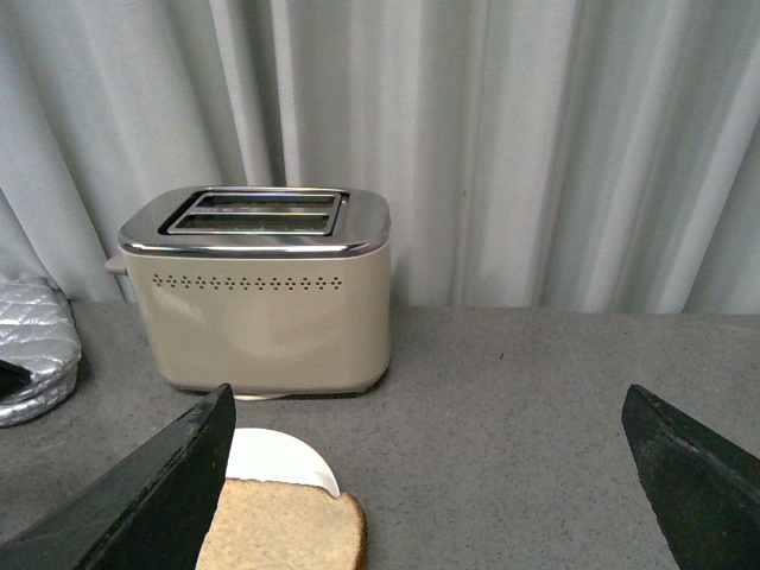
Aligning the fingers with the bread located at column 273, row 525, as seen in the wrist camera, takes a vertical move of 26 centimetres down.
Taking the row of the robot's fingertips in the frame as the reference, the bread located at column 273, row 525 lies below it.
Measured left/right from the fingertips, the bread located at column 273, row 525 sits 9 centimetres to the left.
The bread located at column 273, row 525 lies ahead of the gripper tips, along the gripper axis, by 14 centimetres.
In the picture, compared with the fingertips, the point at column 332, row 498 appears lower.
